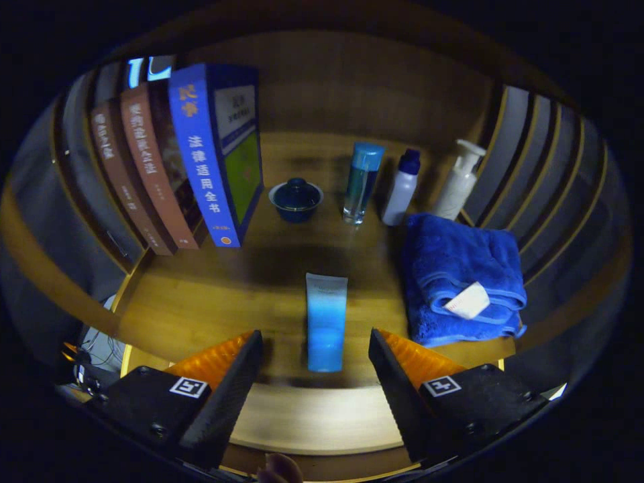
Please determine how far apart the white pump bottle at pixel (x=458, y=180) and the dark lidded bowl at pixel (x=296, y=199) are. Approximately 9.2in
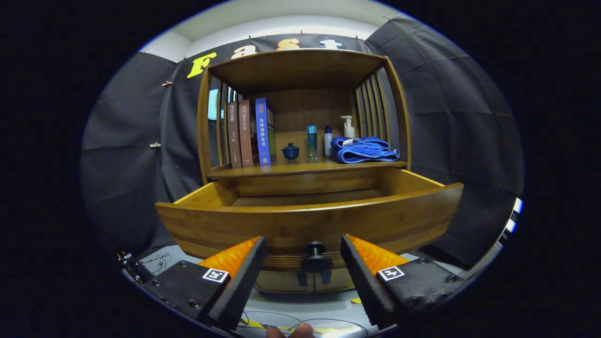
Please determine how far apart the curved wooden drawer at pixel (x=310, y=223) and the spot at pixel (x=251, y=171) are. Approximately 10.4in
